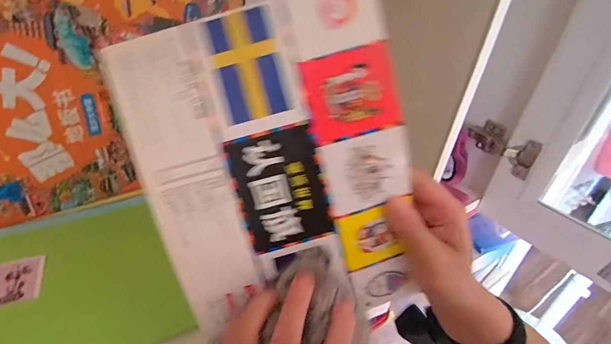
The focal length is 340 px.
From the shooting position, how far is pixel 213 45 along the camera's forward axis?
22.1 cm

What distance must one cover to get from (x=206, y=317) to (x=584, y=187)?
231.6 cm

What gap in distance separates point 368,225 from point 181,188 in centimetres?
14.0

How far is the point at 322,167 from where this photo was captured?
0.792 ft

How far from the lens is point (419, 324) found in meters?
0.367

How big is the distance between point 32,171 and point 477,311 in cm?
50.0

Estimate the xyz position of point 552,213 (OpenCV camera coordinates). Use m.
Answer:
(0.349, 0.058, 0.511)

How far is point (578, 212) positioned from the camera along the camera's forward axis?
2.314 metres

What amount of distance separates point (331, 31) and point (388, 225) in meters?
0.148

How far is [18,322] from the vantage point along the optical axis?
1.032 feet

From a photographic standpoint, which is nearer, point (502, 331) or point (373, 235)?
point (373, 235)

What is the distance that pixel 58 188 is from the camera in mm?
426

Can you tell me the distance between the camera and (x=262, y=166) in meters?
0.238

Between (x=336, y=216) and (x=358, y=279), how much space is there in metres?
0.062

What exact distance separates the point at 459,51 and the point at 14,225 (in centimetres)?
56.8

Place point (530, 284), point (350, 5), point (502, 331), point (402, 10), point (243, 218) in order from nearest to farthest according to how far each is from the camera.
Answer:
1. point (350, 5)
2. point (243, 218)
3. point (502, 331)
4. point (402, 10)
5. point (530, 284)

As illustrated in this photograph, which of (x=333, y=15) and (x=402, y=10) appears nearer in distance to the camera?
(x=333, y=15)

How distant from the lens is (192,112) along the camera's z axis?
0.748ft

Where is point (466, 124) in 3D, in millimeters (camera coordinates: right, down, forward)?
(261, -77, 574)

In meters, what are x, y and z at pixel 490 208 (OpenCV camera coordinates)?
(0.291, 0.058, 0.564)

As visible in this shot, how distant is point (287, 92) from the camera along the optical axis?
0.753 ft

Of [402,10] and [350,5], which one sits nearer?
[350,5]

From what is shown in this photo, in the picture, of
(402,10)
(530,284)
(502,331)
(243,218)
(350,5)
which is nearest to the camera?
(350,5)
